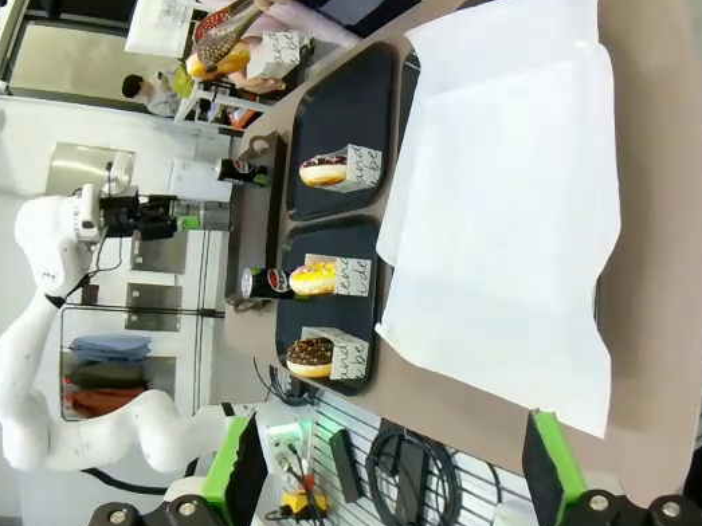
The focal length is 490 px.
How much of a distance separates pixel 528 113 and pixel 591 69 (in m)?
0.097

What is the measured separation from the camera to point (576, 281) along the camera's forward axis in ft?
1.205

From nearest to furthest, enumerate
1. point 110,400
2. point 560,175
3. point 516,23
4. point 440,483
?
point 560,175, point 516,23, point 440,483, point 110,400

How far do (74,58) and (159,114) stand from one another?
1.005 m

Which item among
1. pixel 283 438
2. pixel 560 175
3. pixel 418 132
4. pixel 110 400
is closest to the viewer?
pixel 560 175

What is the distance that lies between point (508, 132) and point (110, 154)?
3.761m

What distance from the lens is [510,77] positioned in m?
0.465

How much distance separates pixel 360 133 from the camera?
2.458 ft

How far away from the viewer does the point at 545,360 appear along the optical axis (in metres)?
0.396

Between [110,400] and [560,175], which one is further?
[110,400]

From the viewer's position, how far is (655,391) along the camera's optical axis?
32.3 centimetres

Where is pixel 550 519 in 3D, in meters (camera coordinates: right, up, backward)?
(0.046, -0.060, -0.096)

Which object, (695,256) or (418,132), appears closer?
(695,256)

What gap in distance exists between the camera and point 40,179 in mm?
3237

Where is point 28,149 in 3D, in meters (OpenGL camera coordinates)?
(-2.554, 0.916, -3.189)

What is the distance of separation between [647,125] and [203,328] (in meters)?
3.603

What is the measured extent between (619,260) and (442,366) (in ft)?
0.720

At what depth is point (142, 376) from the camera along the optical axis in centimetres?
337.2

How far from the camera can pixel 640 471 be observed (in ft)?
1.053

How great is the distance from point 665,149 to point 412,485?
664 mm

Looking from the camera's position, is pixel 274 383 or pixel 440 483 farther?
pixel 274 383

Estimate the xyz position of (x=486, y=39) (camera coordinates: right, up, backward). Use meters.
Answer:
(0.149, 0.253, -0.493)

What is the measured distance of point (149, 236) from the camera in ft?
2.570
